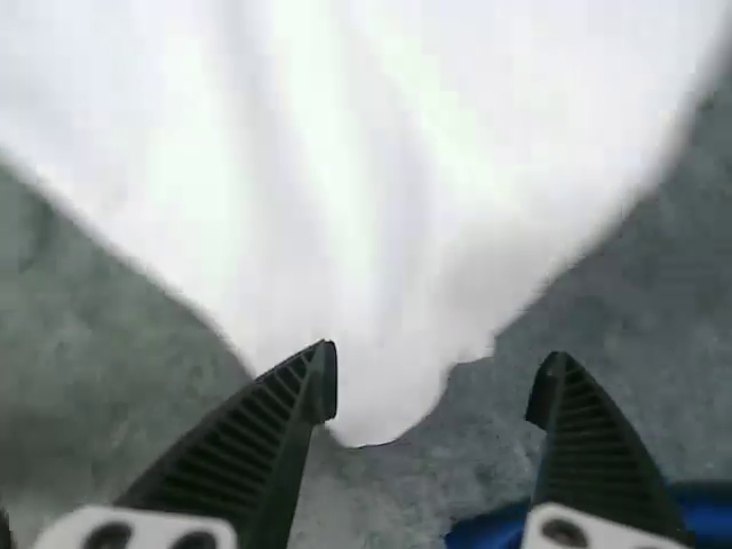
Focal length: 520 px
**Question:** Let me know the depth of the point at [201, 522].
**Answer:** I'd say 0.072 meters.

**Question:** What is the depth value of the point at [432, 249]?
**Answer:** 0.177 meters from the camera.

**Question:** Range to the point at [216, 452]?
**Answer:** Close to 0.091 meters.

**Question:** What is the true 3D distance from the point at [432, 249] to the point at [201, 522]?
**Answer:** That's roughly 0.122 meters.

**Question:** Find which of the point at [539, 44] and the point at [655, 479] lies farther from the camera.
**Answer:** That's the point at [539, 44].

